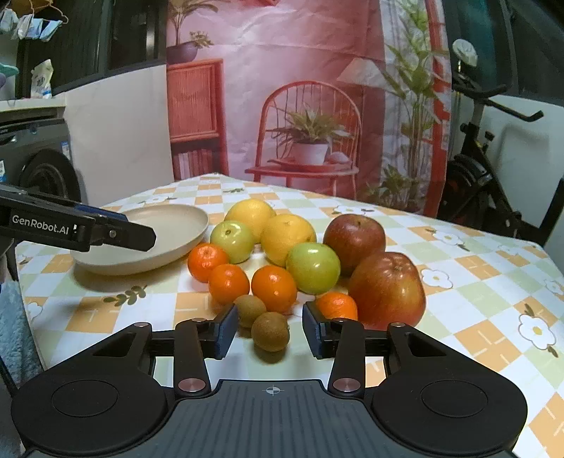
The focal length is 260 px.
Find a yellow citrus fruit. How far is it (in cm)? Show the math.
Pixel: (284, 231)
Edge pixels: (264, 252), (305, 219)
Size in pixels = √((305 - 264)² + (252 - 219)²) = 53 px
Actual size ≈ 5.4 cm
Distance = focal length · actual size / size in pixels = 260 · 5.4 / 53 = 26.5 cm
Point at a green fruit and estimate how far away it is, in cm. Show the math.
Pixel: (232, 236)
Edge pixels: (218, 224), (249, 255)
Size in pixels = √((249 - 218)² + (255 - 224)²) = 44 px
Actual size ≈ 4.8 cm
Distance = focal length · actual size / size in pixels = 260 · 4.8 / 44 = 28.4 cm
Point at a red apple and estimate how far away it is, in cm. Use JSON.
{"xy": [386, 291], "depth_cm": 16.2}
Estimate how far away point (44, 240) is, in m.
0.10
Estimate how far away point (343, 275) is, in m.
0.26
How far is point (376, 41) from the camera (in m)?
0.76
